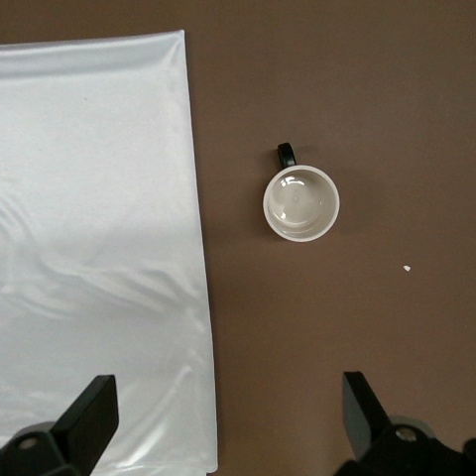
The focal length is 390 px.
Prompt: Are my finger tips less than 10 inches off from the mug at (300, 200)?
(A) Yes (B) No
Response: (B)

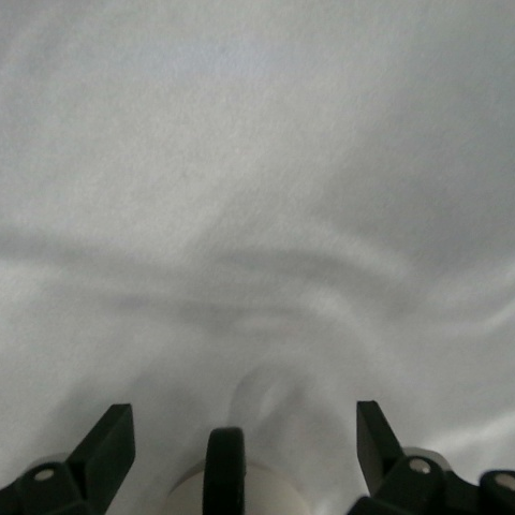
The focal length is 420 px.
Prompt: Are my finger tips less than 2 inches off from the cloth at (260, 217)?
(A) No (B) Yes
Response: (A)

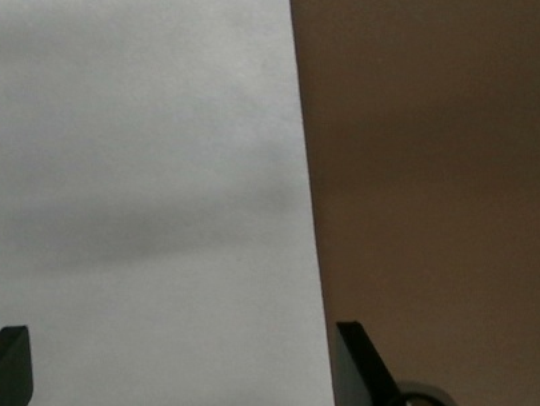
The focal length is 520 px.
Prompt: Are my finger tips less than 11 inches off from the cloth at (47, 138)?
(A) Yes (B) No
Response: (A)

